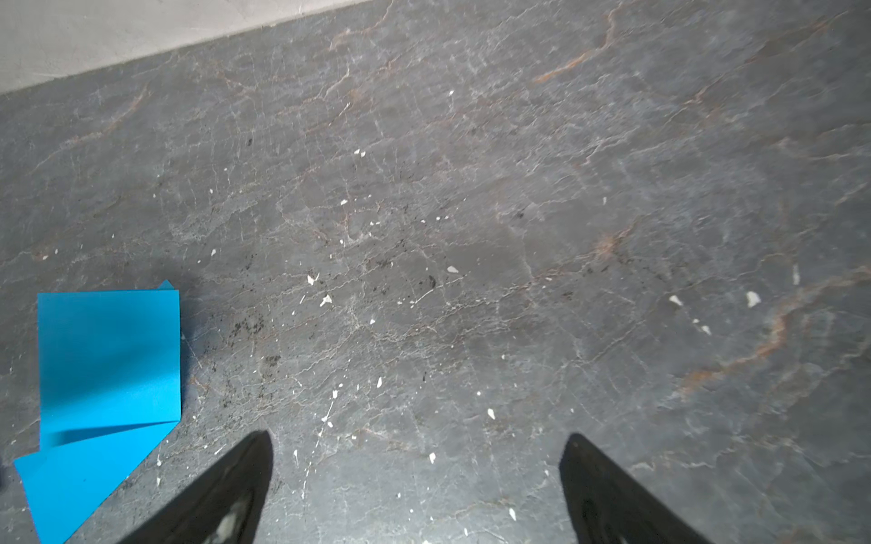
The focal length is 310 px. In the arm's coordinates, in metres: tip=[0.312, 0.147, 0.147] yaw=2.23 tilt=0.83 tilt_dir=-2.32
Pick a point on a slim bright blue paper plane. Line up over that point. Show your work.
Slim bright blue paper plane: at (110, 335)
Where the gripper would land: (448, 415)
Offset right in the image ≈ -0.261 m
Offset up in the image ≈ 0.057 m
Image right, in the arm's axes = (cos(yaw), sin(yaw)) = (cos(2.23), sin(2.23)) = (-0.612, 0.790)
Image up, in the arm's axes = (-sin(yaw), cos(yaw)) = (-0.790, -0.612)
Move = offset right × image right + offset up × image up = -0.261 × (-0.612, 0.790) + 0.057 × (-0.790, -0.612) = (0.115, -0.241) m
Target = tip + move = (0.312, 0.147) + (0.115, -0.241) = (0.427, -0.094) m
Distance to move = √(0.115² + (-0.241)²) = 0.267 m
Lined up to begin with (within 0.02 m)? 0.267 ≥ 0.02, so no
